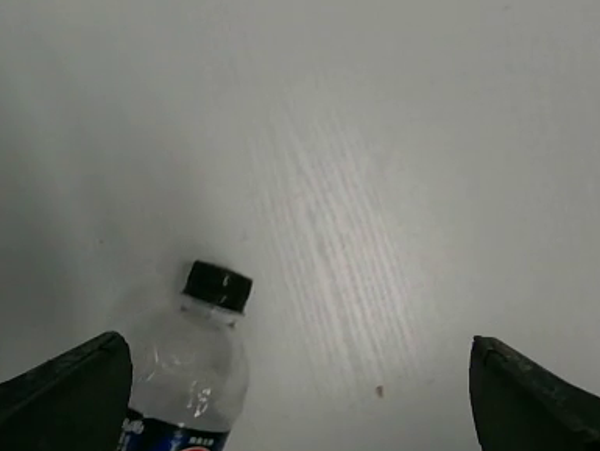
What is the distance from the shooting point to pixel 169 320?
310 mm

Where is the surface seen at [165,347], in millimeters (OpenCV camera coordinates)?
(-68, 61, 307)

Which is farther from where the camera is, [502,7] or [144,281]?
[502,7]

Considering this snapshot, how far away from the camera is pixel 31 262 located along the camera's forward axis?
0.989 ft

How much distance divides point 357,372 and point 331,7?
0.192 meters

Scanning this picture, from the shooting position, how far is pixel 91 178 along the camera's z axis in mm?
306

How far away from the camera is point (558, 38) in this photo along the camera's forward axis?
1.131 feet

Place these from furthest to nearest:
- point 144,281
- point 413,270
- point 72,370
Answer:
1. point 413,270
2. point 144,281
3. point 72,370

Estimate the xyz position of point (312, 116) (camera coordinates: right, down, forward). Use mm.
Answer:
(7, -56, 323)

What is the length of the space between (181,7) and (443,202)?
16.7cm

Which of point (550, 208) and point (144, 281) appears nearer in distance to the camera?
point (144, 281)

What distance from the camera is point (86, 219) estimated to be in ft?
1.002

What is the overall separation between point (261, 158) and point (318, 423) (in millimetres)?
144

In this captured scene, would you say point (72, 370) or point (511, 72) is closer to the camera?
point (72, 370)

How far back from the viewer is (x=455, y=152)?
0.335m

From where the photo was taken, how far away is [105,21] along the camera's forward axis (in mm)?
308

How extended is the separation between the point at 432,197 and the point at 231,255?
0.112 meters

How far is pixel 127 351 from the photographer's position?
0.149 metres

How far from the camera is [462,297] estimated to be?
33.5 centimetres

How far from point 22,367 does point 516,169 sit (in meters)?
0.280

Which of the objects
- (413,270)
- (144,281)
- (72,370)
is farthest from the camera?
(413,270)

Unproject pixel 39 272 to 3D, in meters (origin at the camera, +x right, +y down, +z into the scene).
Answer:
(-0.127, 0.023, 0.302)

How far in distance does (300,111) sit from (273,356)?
0.128 meters
